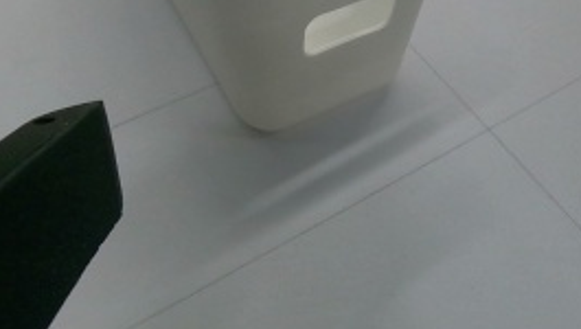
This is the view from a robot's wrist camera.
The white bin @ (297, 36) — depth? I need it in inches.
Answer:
6.7 in
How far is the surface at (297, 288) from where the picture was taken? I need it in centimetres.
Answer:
19.2 cm
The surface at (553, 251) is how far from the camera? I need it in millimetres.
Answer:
196 mm
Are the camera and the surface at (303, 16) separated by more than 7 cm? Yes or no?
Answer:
yes
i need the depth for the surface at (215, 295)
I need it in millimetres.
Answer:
191 mm
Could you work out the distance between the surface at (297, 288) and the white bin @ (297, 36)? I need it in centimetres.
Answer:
9.8 cm
